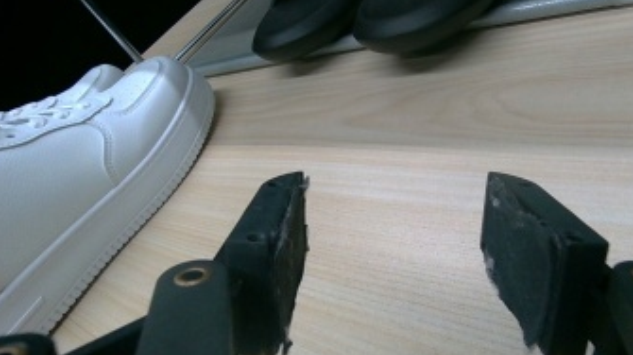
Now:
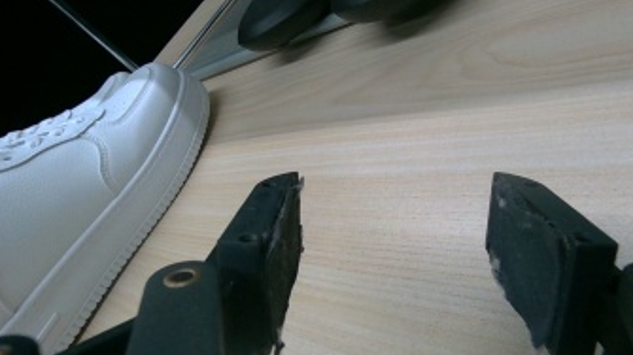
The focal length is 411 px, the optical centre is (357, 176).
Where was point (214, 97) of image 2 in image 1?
[218, 97]
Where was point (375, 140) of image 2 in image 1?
[385, 167]
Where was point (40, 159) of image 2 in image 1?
[44, 141]
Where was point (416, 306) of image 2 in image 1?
[420, 330]
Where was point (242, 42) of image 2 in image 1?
[256, 50]
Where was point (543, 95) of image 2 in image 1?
[548, 149]
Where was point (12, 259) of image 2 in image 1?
[5, 238]
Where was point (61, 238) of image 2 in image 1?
[56, 222]
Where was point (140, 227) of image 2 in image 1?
[135, 219]
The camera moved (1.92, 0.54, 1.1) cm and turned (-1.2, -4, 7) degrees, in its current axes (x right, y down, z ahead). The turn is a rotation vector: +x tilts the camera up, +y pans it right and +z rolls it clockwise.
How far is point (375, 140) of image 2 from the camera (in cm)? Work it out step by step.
In image 1: (385, 167)
Lens distortion: small
Corrected for the turn = (385, 167) rotated by (1.2, 4, -7) degrees = (412, 153)
Parallax in x = 412 - 375 = 37 px
Pixels from centre = 412 - 357 = 55 px
Depth = (focal length * move right - pixels from centre * move ahead) / parallax = (411 * 1.92 - 55 * 1.1) / 37 = (789.12 - 60.5) / 37 = 728.62 / 37 = 19.7 cm
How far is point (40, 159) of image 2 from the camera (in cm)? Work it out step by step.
In image 1: (44, 141)
Lens distortion: small
Corrected for the turn = (44, 141) rotated by (1.2, 4, -7) degrees = (84, 169)
Parallax in x = 84 - 40 = 44 px
Pixels from centre = 84 - 357 = -273 px
Depth = (focal length * move right - pixels from centre * move ahead) / parallax = (411 * 1.92 - (-273) * 1.1) / 44 = (789.12 - (-300.3)) / 44 = 1089.42 / 44 = 24.8 cm
